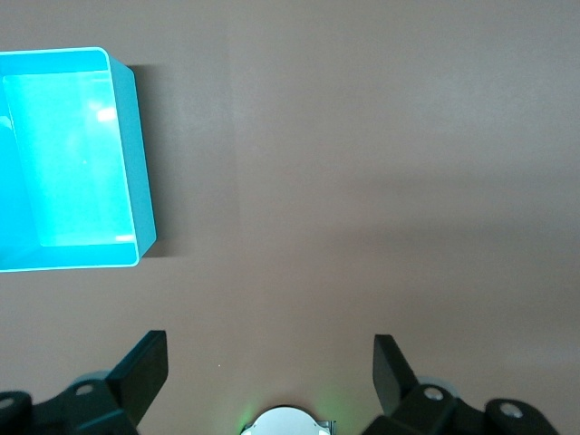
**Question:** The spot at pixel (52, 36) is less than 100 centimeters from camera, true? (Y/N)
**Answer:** Y.

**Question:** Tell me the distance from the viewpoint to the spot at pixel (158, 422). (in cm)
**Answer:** 74.0 centimeters or so.

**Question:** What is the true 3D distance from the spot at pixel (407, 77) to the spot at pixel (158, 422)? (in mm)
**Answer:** Somewhere around 836 millimeters.

